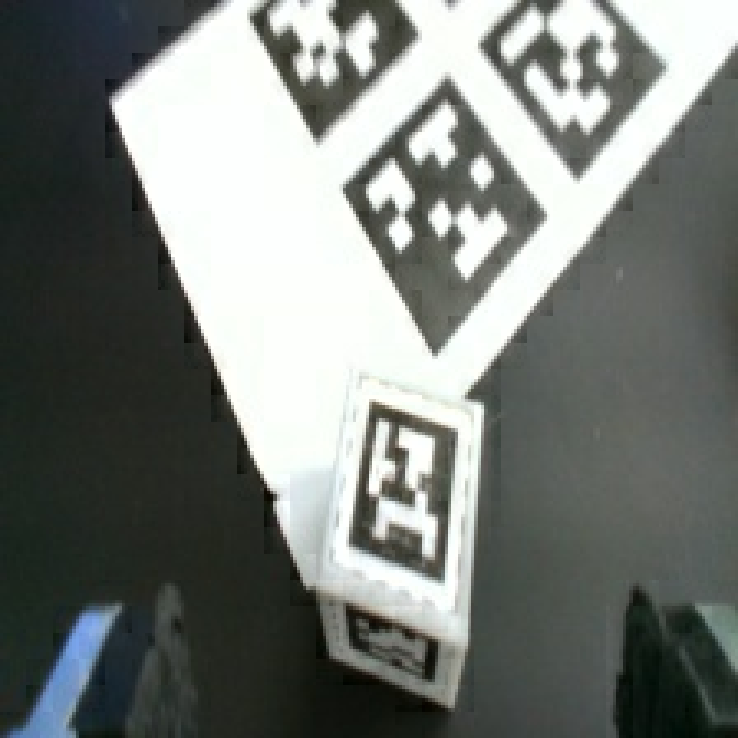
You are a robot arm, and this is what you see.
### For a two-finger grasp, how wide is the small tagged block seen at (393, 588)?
0.03 m

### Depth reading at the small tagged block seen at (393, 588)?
0.10 m

